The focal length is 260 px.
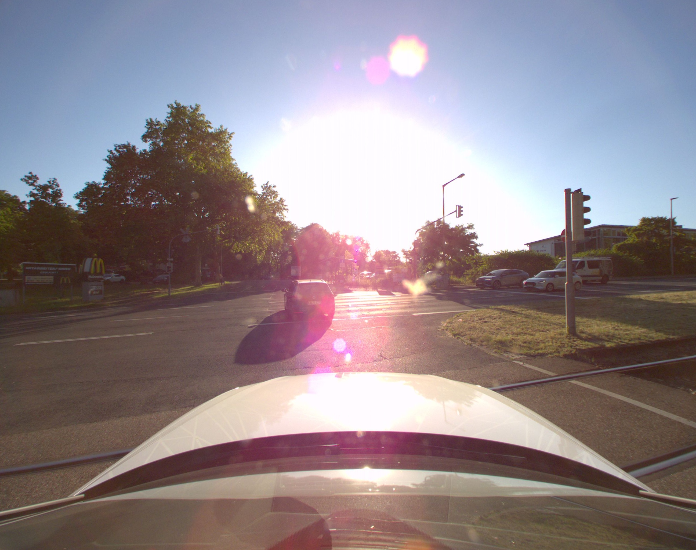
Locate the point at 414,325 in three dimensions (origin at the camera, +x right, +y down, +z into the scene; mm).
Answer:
(1916, 1592, 8085)

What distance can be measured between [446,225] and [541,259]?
43.2ft

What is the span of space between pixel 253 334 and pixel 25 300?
2137 cm

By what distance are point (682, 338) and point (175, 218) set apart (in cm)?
3059

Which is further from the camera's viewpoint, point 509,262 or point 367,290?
point 509,262

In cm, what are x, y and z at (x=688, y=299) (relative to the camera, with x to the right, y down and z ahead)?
(1441, 108, 1118)

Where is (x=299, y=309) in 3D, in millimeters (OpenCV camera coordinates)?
(-1803, 1194, 8798)

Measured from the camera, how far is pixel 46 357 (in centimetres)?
593

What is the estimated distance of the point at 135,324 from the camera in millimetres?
10259

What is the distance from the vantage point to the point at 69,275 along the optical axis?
19.7m

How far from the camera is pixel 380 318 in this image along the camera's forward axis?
958cm

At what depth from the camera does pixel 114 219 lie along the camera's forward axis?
25443 millimetres

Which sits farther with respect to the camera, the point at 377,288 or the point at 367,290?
the point at 377,288

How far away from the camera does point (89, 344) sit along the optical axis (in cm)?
709

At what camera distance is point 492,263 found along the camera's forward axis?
30.1 metres

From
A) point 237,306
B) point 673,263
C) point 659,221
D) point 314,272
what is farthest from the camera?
point 314,272

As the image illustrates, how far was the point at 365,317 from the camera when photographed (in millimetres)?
10067

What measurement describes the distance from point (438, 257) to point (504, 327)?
23774 millimetres

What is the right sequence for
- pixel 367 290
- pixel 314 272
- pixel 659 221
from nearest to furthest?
pixel 367 290 < pixel 659 221 < pixel 314 272

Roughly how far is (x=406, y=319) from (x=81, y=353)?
8.84 meters

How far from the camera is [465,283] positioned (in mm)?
28461

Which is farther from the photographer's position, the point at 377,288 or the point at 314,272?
the point at 314,272

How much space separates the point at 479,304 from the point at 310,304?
8.68 metres
